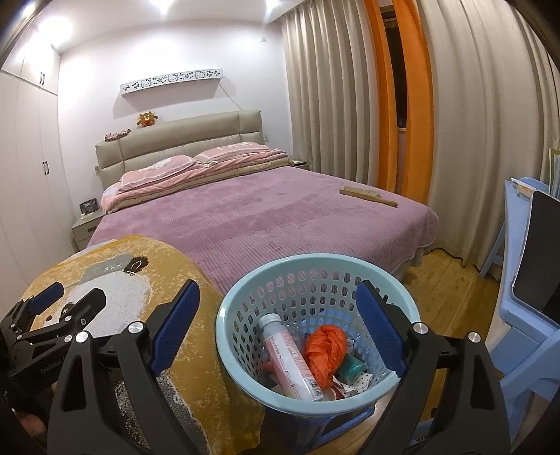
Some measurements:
> Let me know how far beyond the pink bottle located at column 287, row 354 the spot at column 416, row 124 sits along the viewing direction. Round it.
~39in
> quick q: the purple bed located at column 263, row 217 farther from cam than the crumpled orange plastic bag located at column 324, row 350? (Y/N)
Y
> closer one? the light blue plastic basket located at column 315, row 260 / the wooden brush located at column 368, row 197
The light blue plastic basket
> i need the depth for the yellow panda blanket located at column 196, row 350
Round it.
~8in
